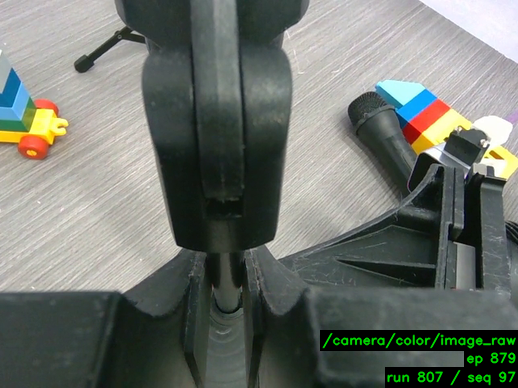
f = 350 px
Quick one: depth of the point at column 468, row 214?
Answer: 0.194 m
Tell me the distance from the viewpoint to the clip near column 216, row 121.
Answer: 0.060 m
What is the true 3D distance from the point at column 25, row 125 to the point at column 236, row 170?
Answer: 0.348 m
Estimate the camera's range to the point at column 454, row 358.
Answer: 0.031 m
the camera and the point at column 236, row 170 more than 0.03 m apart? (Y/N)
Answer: Y
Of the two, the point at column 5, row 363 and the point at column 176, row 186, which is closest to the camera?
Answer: The point at column 5, row 363
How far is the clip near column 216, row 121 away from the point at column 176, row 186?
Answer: 0.017 m
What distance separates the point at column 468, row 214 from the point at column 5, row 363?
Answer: 0.212 m
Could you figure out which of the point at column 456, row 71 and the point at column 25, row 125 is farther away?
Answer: The point at column 456, row 71
